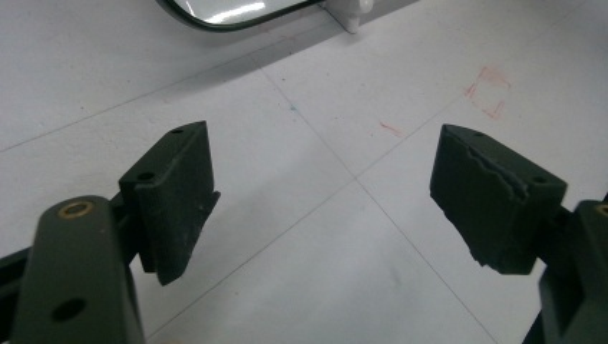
farther object (pixel x=224, y=317 | pixel x=545, y=48): Pixel x=545, y=48
distance from pixel x=590, y=95 to pixel x=224, y=317: 32 cm
range to pixel x=565, y=48: 28 cm
pixel x=590, y=95 depth estimate: 25 cm
distance from pixel x=442, y=58 to pixel x=440, y=241: 14 cm
